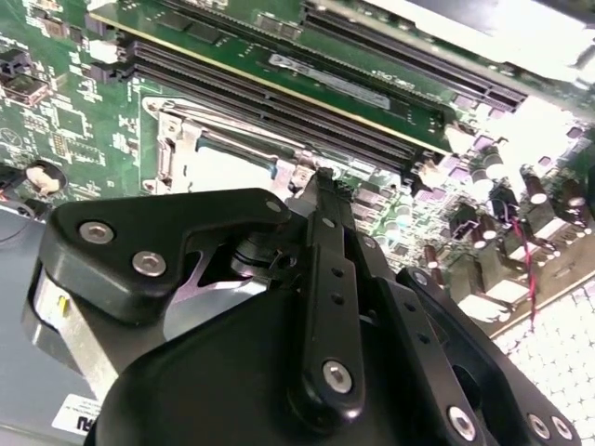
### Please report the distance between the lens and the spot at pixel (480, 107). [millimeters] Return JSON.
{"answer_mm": 149}

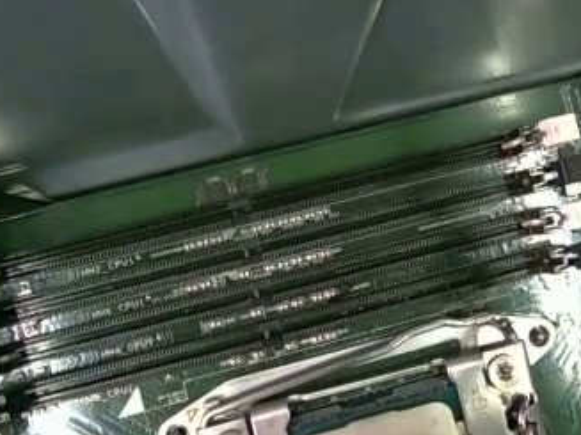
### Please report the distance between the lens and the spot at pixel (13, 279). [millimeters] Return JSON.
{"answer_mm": 174}

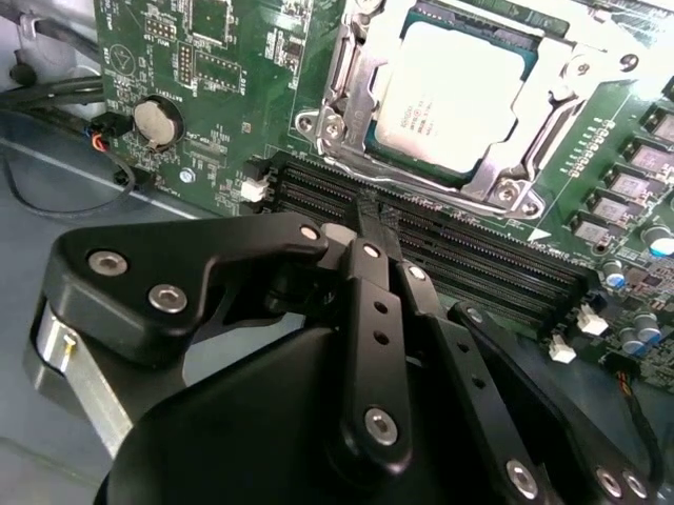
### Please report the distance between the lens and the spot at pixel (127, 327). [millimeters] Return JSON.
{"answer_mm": 66}

